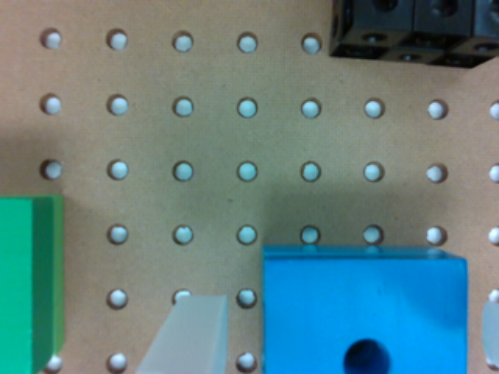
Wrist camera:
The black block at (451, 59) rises 1.5 centimeters from the table.
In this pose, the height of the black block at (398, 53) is 1.9 centimeters.
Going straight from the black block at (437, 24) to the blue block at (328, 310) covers 10.0 centimeters.
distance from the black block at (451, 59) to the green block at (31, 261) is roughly 16.6 centimeters
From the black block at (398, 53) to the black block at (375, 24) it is 3.0 centimeters.
